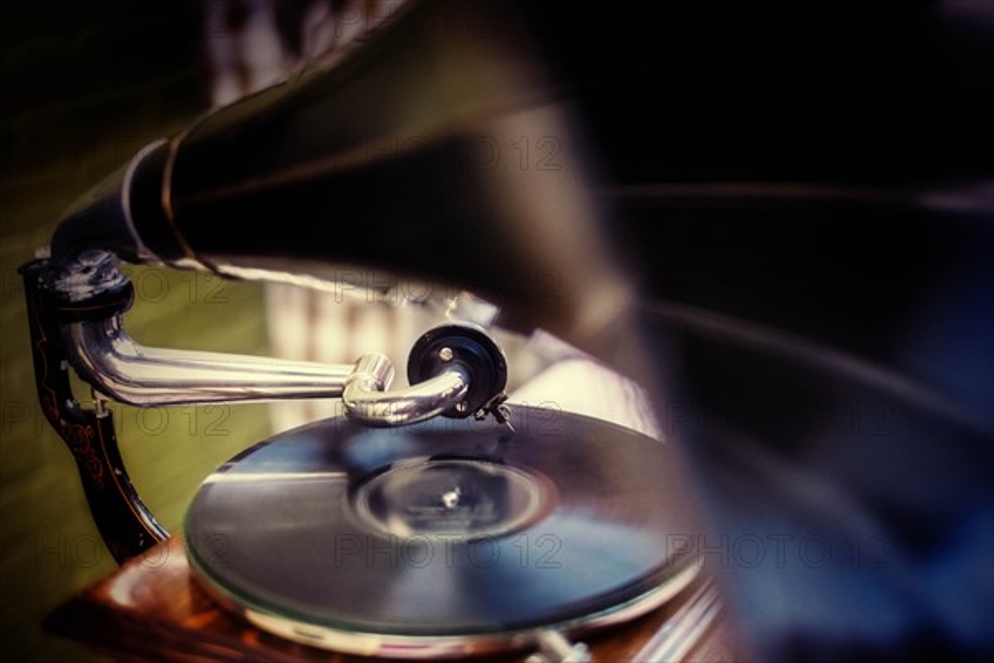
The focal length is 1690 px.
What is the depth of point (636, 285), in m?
0.674
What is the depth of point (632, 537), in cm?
82.1
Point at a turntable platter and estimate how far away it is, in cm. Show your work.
Pixel: (443, 532)
Edges: (189, 542), (691, 522)
Size in the image = √((691 − 189)² + (542 − 522)²) = 502 px
Physical size ≈ 24.6 cm
Distance from the camera = focal length × physical size / size in the image = 1690 × 24.6 / 502 = 82.8 cm
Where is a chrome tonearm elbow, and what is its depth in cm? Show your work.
Pixel: (249, 380)
Edges: (63, 333), (501, 396)
Size in the image = √((501 − 63)² + (396 − 333)²) = 443 px
Physical size ≈ 22.8 cm
Distance from the camera = focal length × physical size / size in the image = 1690 × 22.8 / 443 = 87.0 cm
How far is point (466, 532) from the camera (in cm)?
82.6
